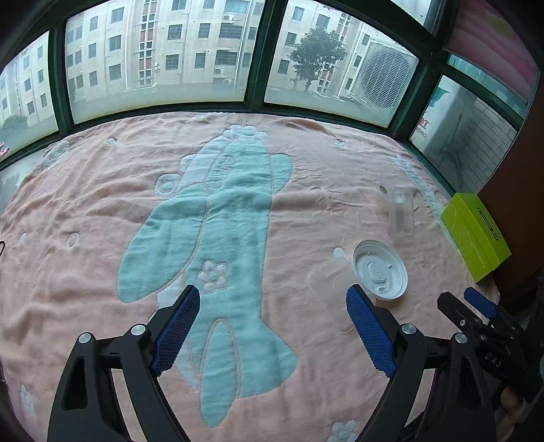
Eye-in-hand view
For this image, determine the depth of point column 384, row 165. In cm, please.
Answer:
Point column 384, row 165 appears at a camera distance of 50.0 cm.
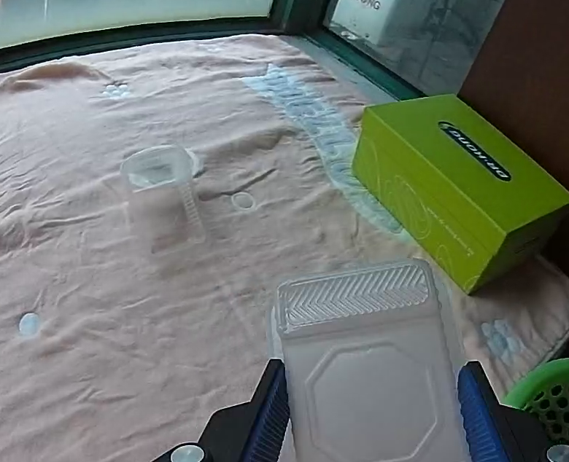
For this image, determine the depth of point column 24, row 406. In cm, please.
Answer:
Point column 24, row 406 appears at a camera distance of 25.3 cm.
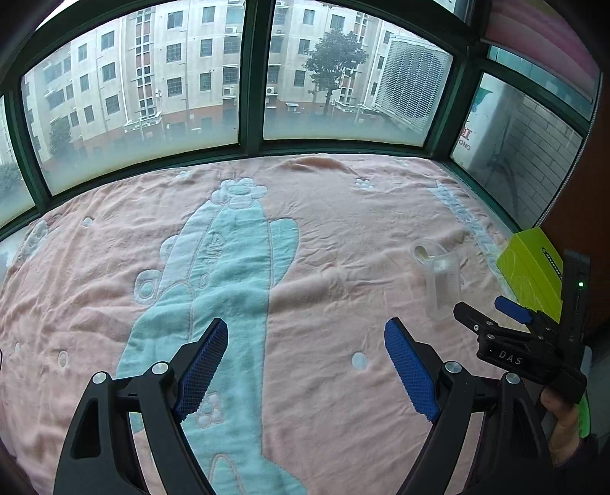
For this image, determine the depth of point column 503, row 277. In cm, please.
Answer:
Point column 503, row 277 appears at a camera distance of 35.0 cm.
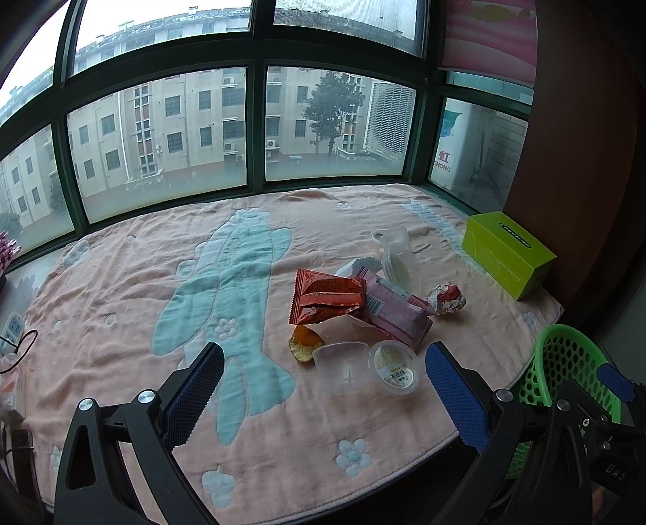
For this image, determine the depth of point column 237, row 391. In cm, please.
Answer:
Point column 237, row 391 appears at a camera distance of 25.9 cm.
